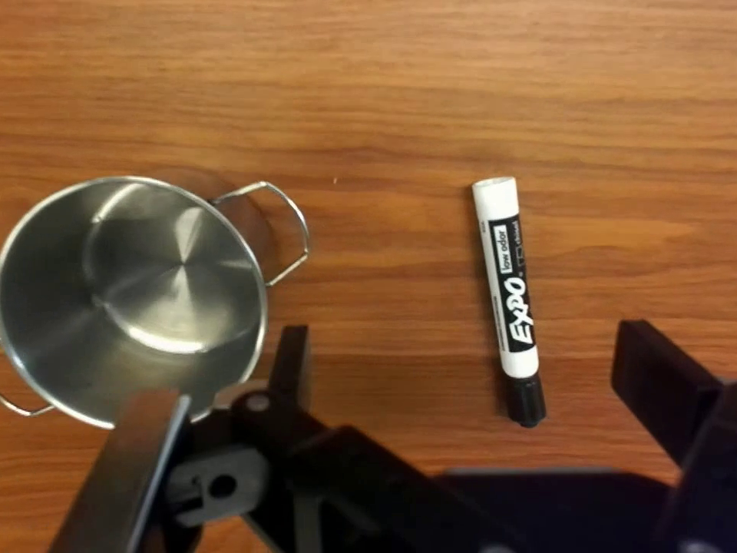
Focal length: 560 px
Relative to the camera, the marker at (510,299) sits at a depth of 26 cm.
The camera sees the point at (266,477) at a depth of 10 cm.
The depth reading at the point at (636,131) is 26 cm.
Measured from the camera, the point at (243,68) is 25 cm away.
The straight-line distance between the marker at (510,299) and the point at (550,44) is 11 cm.
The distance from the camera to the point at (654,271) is 28 cm.
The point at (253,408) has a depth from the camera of 11 cm.
